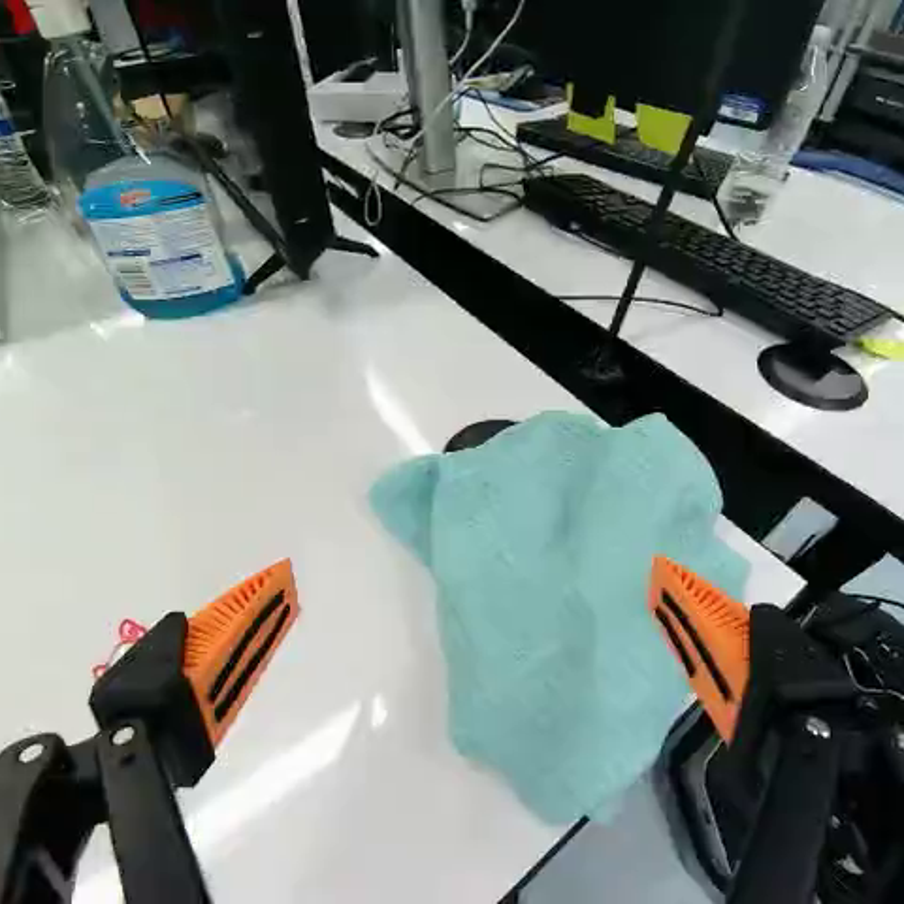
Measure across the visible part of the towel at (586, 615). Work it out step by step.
Physical size ≈ 20.8 cm
Edges: (522, 422), (639, 774)
Size in the image = √((639 - 522)² + (774 - 422)²) = 371 px
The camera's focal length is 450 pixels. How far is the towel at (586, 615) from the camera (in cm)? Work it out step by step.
Distance from the camera = focal length · physical size / size in the image = 450 · 20.8 / 371 = 25.2 cm
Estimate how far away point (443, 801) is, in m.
0.20
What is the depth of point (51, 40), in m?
0.29
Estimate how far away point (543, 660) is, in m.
0.20
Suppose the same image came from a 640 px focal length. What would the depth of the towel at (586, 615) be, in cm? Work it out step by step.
Distance from the camera = focal length · physical size / size in the image = 640 · 20.8 / 371 = 35.9 cm
